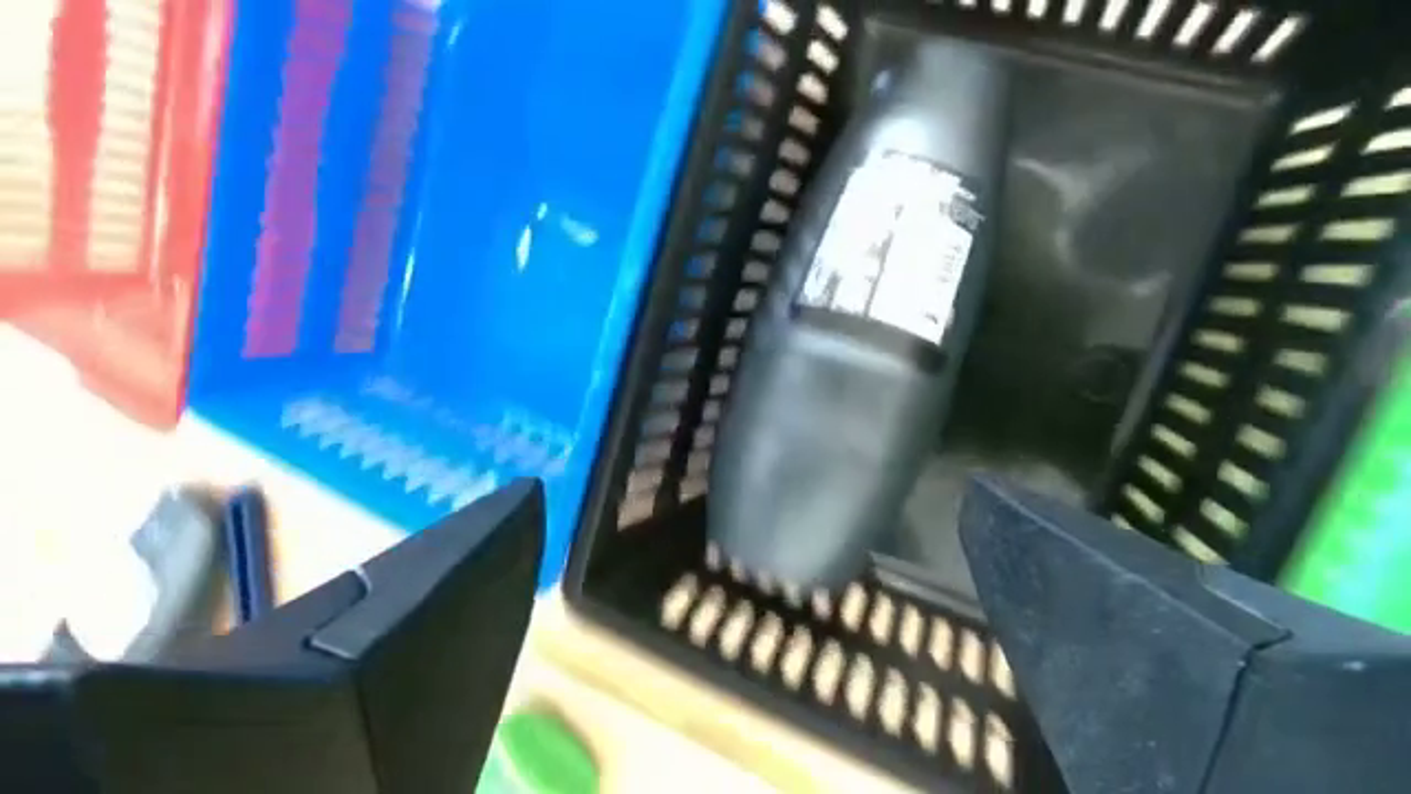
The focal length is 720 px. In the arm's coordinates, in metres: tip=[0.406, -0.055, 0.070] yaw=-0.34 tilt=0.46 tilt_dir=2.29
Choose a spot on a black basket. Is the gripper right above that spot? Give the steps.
Black basket: at (1193, 331)
Spot straight below the gripper: (826, 468)
Gap right in the image ≈ 0.066 m
Gap up in the image ≈ 0.027 m
Image right, in the arm's axes = (cos(yaw), sin(yaw)) = (cos(-0.34), sin(-0.34)) = (0.943, -0.333)
Image up, in the arm's axes = (-sin(yaw), cos(yaw)) = (0.333, 0.943)
Move = gap right × image right + gap up × image up = 0.066 × (0.943, -0.333) + 0.027 × (0.333, 0.943) = (0.071, 0.003) m
Target = tip + move = (0.406, -0.055) + (0.071, 0.003) = (0.477, -0.052) m
Length of the move = √(0.071² + 0.003²) = 0.071 m
Lined up (within 0.02 m)? 0.071 ≥ 0.02, so no
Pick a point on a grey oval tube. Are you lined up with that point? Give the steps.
Grey oval tube: at (885, 331)
Spot straight below the gripper: (826, 468)
Gap right in the image ≈ 0.010 m
Gap up in the image ≈ 0.027 m
Image right, in the arm's axes = (cos(yaw), sin(yaw)) = (cos(-0.34), sin(-0.34)) = (0.943, -0.333)
Image up, in the arm's axes = (-sin(yaw), cos(yaw)) = (0.333, 0.943)
Move = gap right × image right + gap up × image up = 0.010 × (0.943, -0.333) + 0.027 × (0.333, 0.943) = (0.018, 0.022) m
Target = tip + move = (0.406, -0.055) + (0.018, 0.022) = (0.424, -0.033) m
Length of the move = √(0.018² + 0.022²) = 0.028 m
Lined up (within 0.02 m)? 0.028 ≥ 0.02, so no
